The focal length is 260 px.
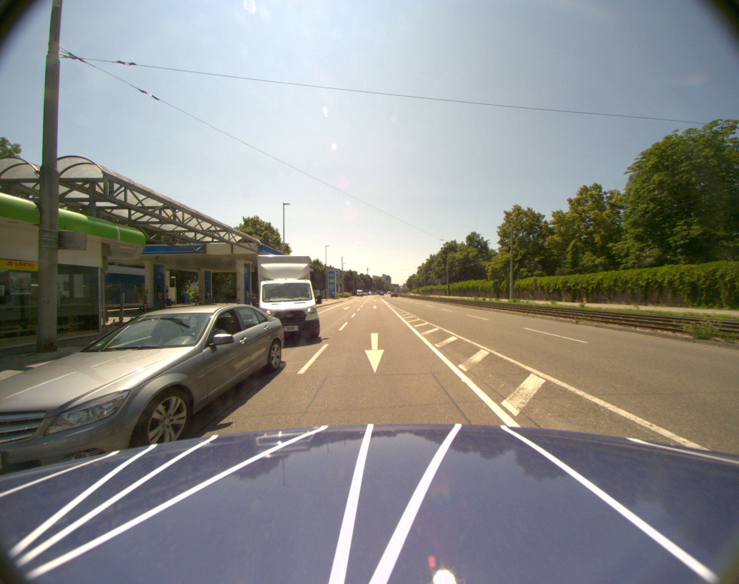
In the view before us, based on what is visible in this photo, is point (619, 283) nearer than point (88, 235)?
No

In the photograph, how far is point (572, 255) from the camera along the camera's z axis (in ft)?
98.4

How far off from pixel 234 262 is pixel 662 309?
35.3m

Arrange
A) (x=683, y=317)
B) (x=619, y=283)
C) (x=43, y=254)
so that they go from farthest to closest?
(x=619, y=283) → (x=683, y=317) → (x=43, y=254)

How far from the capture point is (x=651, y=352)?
677cm

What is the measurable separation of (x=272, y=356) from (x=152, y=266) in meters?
28.1

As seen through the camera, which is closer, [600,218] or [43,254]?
[43,254]

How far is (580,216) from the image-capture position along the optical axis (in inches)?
1371

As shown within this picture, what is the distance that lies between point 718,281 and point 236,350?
1034 inches

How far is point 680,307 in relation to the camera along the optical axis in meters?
18.1

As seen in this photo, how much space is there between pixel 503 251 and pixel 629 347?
39.3m

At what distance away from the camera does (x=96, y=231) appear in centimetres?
811

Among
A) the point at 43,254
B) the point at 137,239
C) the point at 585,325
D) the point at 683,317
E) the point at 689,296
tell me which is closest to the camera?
the point at 43,254

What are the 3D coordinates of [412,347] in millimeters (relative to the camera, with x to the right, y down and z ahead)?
(1246, 1562, 7689)

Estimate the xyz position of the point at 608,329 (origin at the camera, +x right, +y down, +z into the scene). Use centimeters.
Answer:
(957, 137, 1044)

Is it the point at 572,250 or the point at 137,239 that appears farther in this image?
the point at 572,250

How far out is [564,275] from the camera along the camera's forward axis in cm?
3103

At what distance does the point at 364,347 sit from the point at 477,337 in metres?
4.02

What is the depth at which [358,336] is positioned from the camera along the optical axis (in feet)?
32.4

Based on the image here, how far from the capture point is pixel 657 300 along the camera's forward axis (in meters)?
19.4

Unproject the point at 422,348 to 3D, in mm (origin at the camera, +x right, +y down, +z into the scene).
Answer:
(1497, 1548, 7588)

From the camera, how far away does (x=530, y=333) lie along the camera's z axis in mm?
9809

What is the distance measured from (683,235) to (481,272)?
4778cm
